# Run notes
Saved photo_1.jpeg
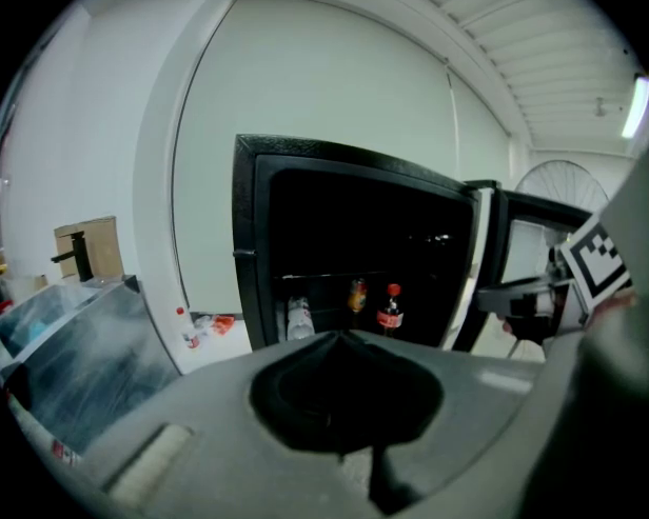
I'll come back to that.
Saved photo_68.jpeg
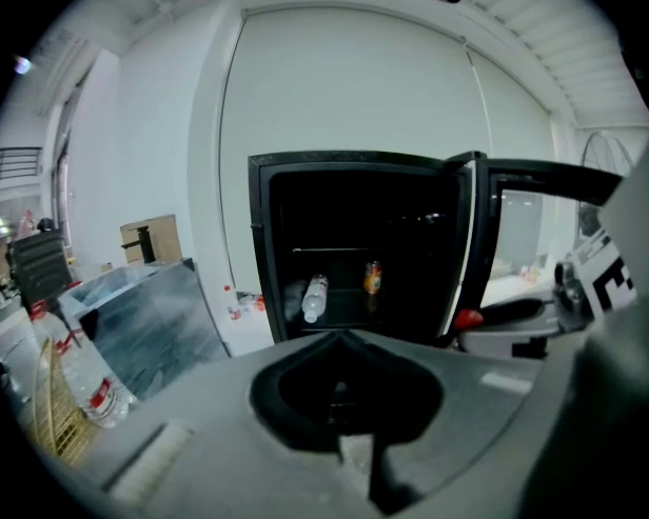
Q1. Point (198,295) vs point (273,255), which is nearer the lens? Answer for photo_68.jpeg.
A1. point (273,255)

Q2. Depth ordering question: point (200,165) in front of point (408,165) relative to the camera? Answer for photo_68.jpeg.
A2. Nope

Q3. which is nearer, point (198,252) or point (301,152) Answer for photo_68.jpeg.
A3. point (301,152)

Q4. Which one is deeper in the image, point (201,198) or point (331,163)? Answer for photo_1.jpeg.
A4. point (201,198)

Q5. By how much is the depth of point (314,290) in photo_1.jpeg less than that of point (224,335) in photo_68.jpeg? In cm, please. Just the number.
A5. 29.0

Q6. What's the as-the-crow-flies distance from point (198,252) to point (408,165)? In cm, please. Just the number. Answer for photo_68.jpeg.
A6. 85.8

